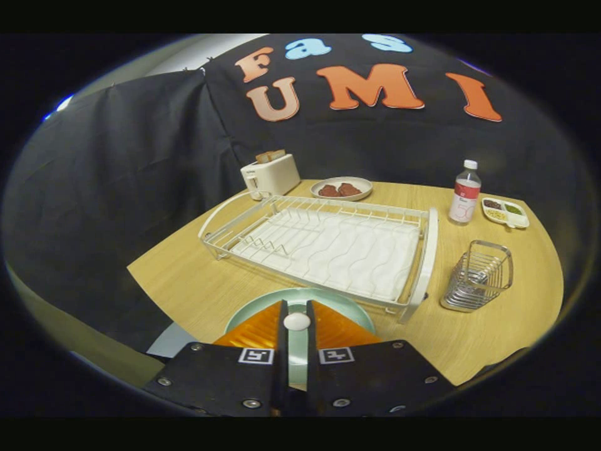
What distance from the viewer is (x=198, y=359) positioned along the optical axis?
58 millimetres

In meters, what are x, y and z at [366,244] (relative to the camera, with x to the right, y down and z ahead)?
(0.130, 0.042, 0.388)

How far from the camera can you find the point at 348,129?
679 mm

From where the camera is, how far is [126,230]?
761mm

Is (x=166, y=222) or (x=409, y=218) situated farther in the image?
(x=166, y=222)

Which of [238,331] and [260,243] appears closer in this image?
[238,331]

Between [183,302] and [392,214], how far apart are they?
50.9 cm

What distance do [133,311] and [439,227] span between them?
1471 mm

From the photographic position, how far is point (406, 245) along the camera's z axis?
1.170 ft

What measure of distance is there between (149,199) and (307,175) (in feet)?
2.658

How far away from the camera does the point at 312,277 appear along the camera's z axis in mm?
340

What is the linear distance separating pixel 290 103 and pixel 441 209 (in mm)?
720

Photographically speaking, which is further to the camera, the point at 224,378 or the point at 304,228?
the point at 304,228

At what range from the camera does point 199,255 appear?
0.459m

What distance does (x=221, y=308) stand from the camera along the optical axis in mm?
304

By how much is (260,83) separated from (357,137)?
1.732ft

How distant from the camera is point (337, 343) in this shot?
0.284ft

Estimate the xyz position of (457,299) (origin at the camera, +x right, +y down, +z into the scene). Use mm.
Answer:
(217, 111, 202)

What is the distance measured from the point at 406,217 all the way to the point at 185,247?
22.88 inches

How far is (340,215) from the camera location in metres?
0.506

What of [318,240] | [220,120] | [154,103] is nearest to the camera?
[318,240]

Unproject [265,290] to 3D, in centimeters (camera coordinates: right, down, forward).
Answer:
(-5.8, 12.6, 32.9)

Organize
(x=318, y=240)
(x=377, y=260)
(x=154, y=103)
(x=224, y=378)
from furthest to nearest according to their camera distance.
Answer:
(x=154, y=103), (x=318, y=240), (x=377, y=260), (x=224, y=378)
